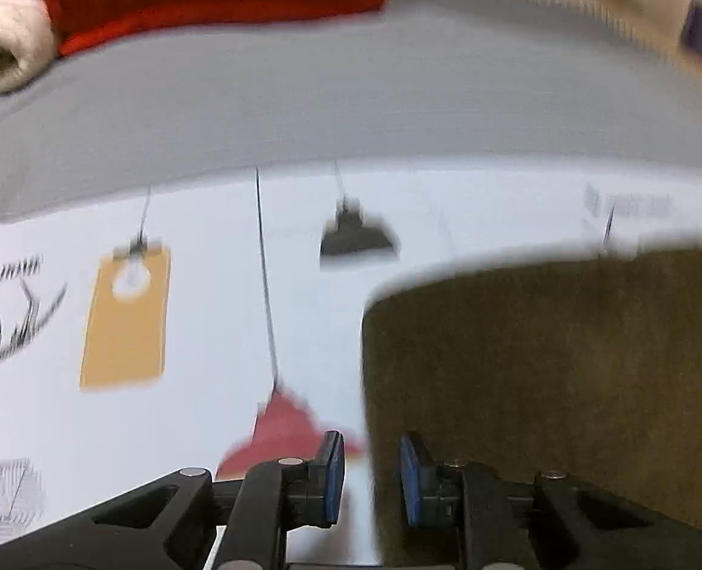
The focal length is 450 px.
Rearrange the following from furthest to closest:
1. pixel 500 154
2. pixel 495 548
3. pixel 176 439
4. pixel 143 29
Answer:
pixel 143 29 → pixel 500 154 → pixel 176 439 → pixel 495 548

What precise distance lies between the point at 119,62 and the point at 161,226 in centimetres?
34.3

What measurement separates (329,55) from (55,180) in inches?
11.41

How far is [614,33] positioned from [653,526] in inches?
40.16

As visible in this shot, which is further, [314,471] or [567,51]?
[567,51]

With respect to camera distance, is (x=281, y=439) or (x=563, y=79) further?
(x=563, y=79)

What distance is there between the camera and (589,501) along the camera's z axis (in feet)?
0.24

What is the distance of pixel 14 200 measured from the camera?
0.26m

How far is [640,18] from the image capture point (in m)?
0.90

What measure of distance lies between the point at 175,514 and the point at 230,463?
8.5 cm

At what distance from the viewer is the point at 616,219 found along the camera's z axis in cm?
27.0

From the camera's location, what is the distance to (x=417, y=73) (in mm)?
399

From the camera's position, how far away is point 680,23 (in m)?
0.91

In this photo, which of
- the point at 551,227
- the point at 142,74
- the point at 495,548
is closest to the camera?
the point at 495,548

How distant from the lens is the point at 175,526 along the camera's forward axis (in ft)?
0.22

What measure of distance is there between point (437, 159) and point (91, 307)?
9.20 inches

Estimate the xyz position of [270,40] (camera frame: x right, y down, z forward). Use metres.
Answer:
(-0.095, -0.284, 0.455)

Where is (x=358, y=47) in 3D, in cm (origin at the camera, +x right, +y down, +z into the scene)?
(0.6, -26.0, 43.9)

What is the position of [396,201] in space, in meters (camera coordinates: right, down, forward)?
(0.026, -0.050, 0.262)

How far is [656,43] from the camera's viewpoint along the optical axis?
2.561 ft

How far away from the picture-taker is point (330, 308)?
8.13 inches

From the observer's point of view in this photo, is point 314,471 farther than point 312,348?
No

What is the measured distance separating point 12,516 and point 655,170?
50.6cm
